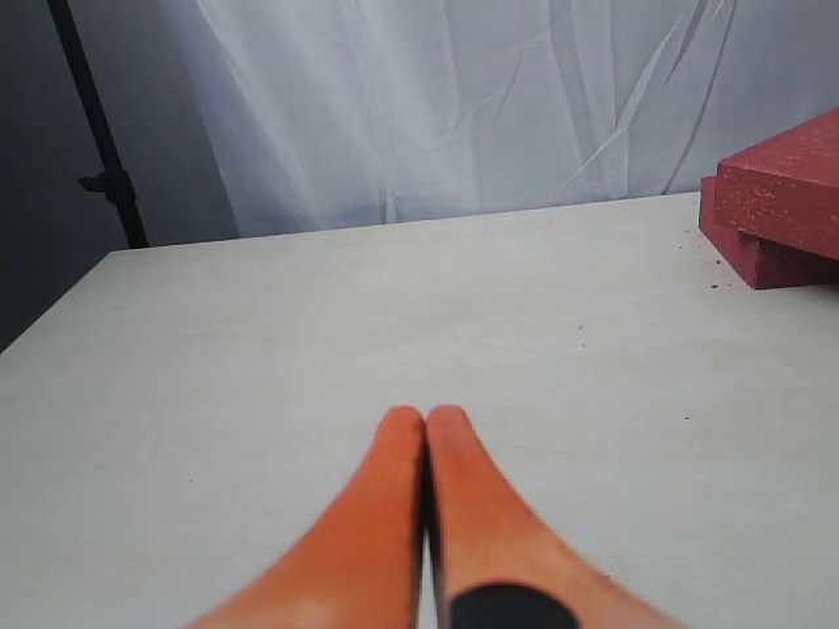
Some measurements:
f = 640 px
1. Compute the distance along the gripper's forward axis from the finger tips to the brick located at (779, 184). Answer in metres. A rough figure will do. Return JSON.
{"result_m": 0.35}
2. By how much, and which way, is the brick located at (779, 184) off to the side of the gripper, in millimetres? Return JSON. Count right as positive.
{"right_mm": 253}
